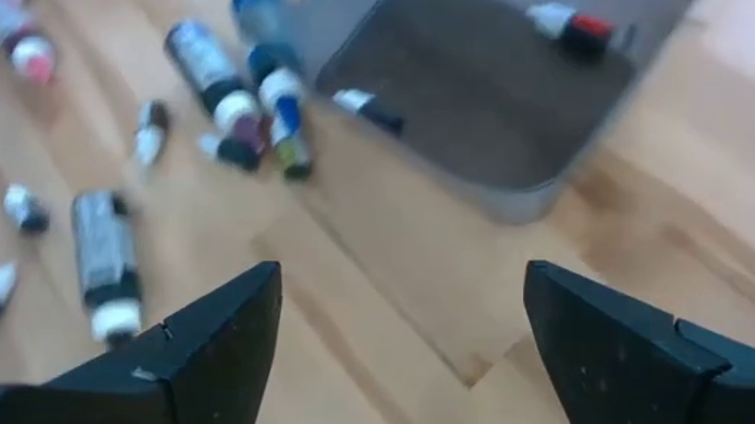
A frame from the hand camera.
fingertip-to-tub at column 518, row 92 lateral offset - Right: 7.7 centimeters
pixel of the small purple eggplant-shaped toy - No small purple eggplant-shaped toy in view
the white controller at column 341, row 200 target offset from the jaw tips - No white controller in view
